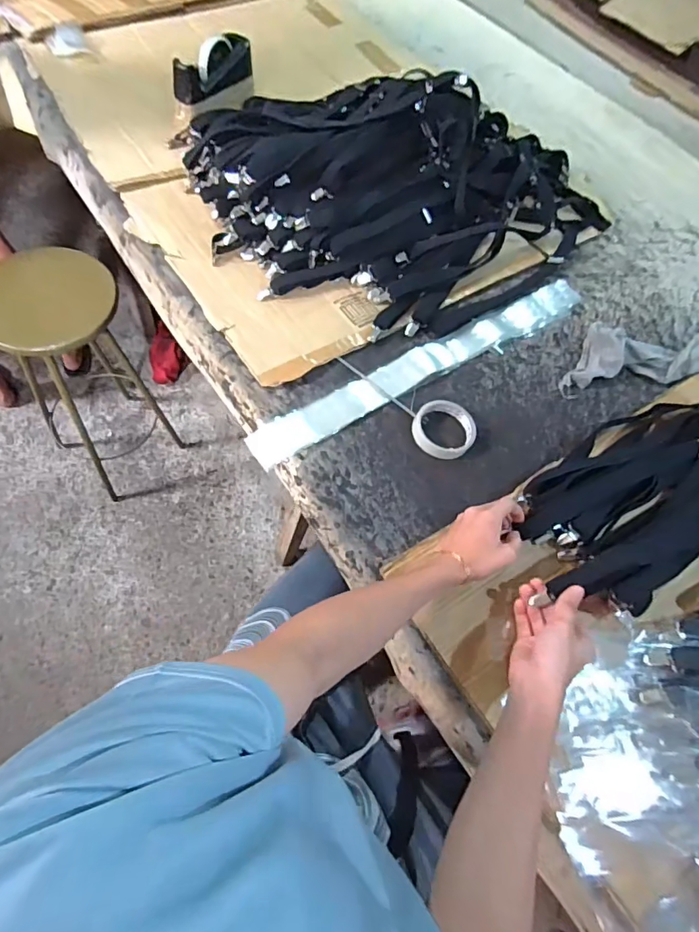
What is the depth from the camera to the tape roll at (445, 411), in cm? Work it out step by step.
Opposite edges: (410, 429), (477, 430)
Actual span across the view ≈ 9.8 cm
Apparent span = √((477 - 410)² + (430 - 429)²) = 67 px
Focal length ≈ 470 px
Depth = focal length × actual span / apparent span = 470 × 9.8 / 67 = 68.7 cm
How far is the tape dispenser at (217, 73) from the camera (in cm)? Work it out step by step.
Opposite edges: (173, 89), (251, 48)
Actual span across the view ≈ 17.6 cm
Apparent span = √((251 - 173)² + (89 - 48)²) = 88 px
Depth = focal length × actual span / apparent span = 470 × 17.6 / 88 = 94.0 cm
